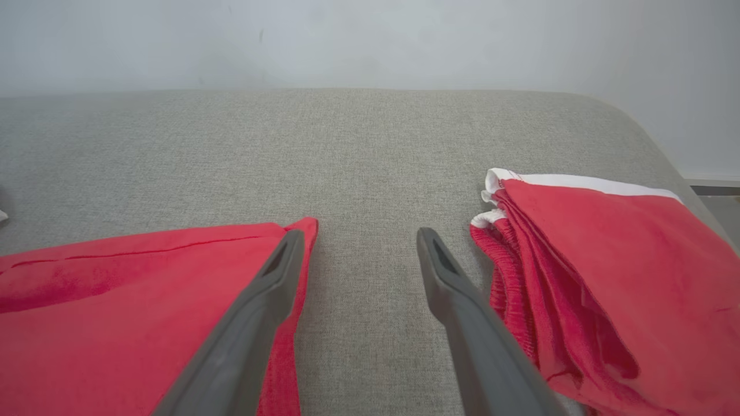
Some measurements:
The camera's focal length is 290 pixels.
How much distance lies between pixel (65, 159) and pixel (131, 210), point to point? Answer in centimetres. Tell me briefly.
Looks like 10.8 cm.

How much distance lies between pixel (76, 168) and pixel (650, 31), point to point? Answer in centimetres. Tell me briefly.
Looks like 72.1 cm.

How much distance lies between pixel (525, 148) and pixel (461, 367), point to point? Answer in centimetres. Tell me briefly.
Looks like 25.2 cm.

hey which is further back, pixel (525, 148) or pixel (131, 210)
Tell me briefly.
Pixel (525, 148) is further away.

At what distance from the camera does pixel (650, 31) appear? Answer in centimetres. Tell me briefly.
Estimated at 38.4 cm.

